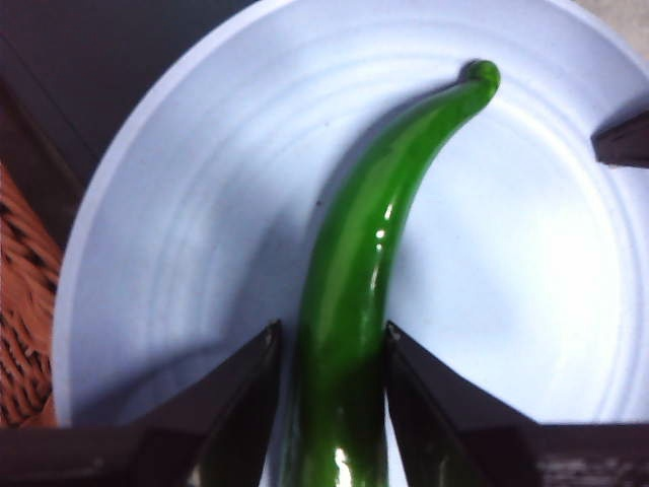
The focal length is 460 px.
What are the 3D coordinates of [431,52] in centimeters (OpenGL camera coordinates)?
(3.4, 6.5, -15.6)

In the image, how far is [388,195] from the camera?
130mm

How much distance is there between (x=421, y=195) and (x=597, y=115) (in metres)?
0.07

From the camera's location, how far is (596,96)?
0.549ft

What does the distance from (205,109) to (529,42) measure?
0.11m

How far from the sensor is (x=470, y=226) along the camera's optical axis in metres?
0.17

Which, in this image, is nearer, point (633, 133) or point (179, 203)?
point (179, 203)

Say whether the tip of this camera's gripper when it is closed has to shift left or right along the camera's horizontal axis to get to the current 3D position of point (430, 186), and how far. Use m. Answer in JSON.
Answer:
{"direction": "right", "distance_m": 0.037}

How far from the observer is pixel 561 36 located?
157 millimetres

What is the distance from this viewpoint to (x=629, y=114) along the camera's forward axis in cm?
16.7

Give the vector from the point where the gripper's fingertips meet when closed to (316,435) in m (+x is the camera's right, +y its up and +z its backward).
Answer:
(-0.004, -0.019, 0.023)

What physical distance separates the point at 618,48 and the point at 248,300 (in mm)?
150

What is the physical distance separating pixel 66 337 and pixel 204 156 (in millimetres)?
59

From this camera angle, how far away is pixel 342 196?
0.439ft

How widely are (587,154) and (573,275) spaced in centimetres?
4.7

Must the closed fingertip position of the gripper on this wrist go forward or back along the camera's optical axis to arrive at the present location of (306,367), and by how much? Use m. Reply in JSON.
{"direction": "back", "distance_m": 0.032}

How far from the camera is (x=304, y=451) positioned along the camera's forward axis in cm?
8.7

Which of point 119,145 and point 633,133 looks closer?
point 119,145

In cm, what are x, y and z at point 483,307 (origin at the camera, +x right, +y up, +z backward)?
(5.7, -2.4, -17.4)

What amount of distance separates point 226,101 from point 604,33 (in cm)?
12.7

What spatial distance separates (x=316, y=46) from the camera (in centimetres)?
13.9

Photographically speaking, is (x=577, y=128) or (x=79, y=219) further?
(x=577, y=128)

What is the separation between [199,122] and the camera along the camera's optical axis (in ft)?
0.42

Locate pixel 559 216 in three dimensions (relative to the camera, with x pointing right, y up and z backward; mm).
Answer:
(88, 11, -180)

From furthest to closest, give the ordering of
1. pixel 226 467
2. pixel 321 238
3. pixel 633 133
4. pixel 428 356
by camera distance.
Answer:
pixel 633 133
pixel 321 238
pixel 428 356
pixel 226 467

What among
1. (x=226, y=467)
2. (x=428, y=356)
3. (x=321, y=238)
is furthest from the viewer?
(x=321, y=238)

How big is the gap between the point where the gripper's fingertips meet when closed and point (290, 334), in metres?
0.02
